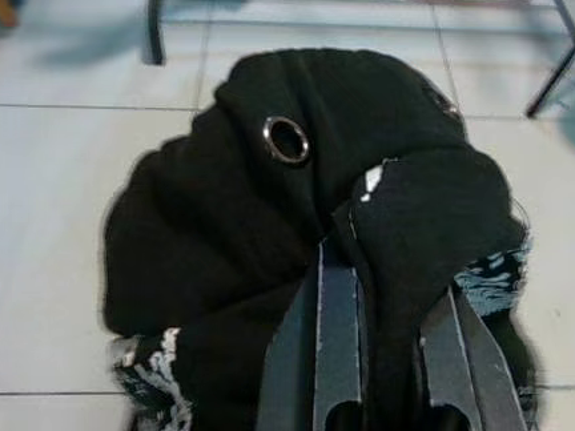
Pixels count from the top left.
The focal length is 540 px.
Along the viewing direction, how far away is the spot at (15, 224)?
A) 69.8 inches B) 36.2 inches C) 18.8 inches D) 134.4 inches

B) 36.2 inches

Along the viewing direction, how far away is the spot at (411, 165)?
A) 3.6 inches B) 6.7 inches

A) 3.6 inches

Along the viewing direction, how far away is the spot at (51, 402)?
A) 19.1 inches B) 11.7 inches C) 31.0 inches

C) 31.0 inches

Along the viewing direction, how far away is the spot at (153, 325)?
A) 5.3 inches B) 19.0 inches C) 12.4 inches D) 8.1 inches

A) 5.3 inches

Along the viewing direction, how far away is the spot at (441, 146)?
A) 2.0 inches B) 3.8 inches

B) 3.8 inches

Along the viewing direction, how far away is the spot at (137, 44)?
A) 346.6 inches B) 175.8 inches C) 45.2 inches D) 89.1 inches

C) 45.2 inches

